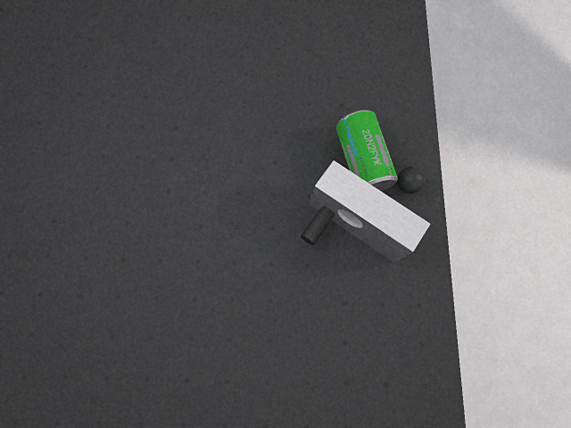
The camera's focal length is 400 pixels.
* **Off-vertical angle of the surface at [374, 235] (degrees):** 0
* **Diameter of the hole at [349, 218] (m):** 0.04
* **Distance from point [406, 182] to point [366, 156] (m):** 0.08
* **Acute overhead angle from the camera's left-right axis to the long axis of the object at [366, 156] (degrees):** 76
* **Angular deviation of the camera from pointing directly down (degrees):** 17
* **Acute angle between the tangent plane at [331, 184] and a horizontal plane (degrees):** 0
